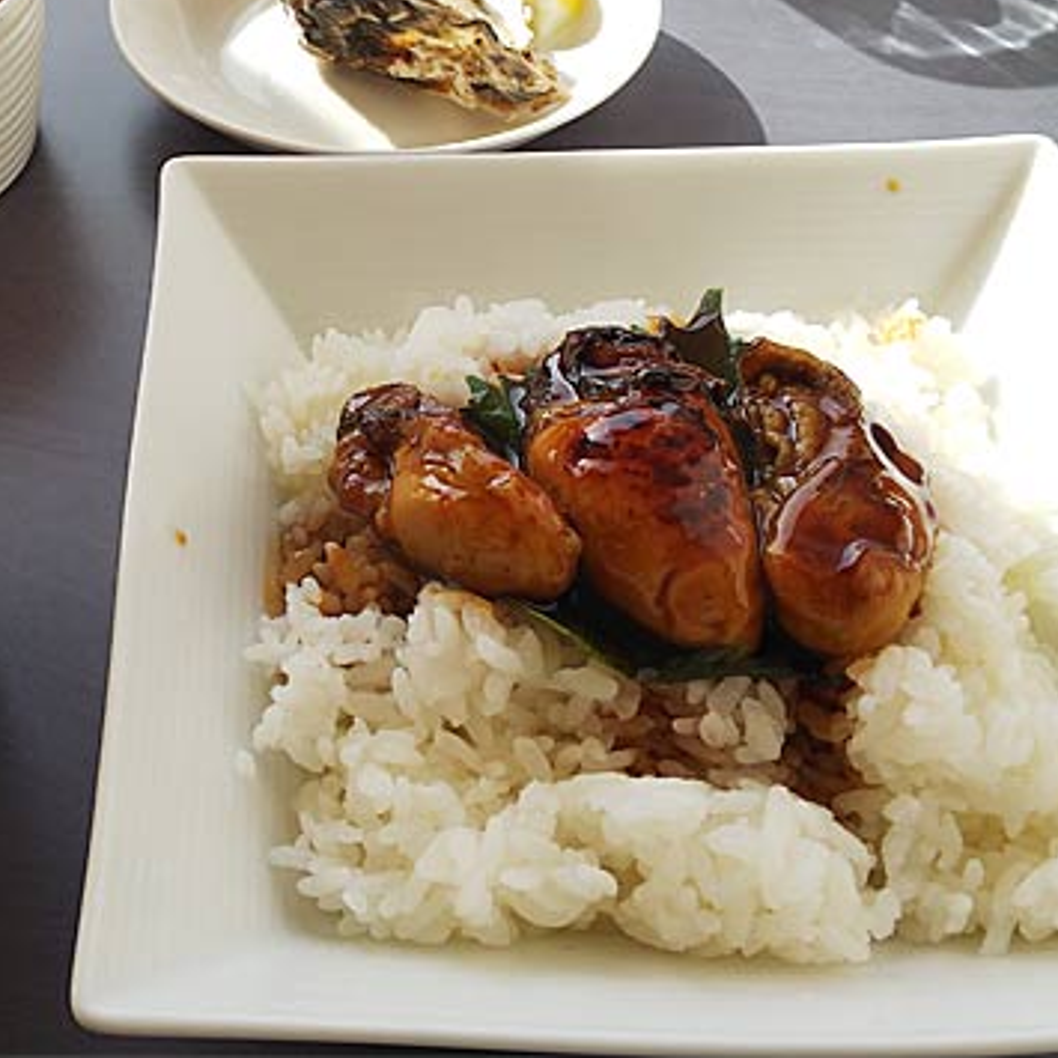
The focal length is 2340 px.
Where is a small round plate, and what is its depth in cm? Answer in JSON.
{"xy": [332, 108], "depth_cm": 60.9}
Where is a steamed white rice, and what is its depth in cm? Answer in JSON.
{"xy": [731, 835], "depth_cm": 41.1}
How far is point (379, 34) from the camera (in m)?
0.59
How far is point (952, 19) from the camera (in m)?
0.64
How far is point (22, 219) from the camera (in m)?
0.59
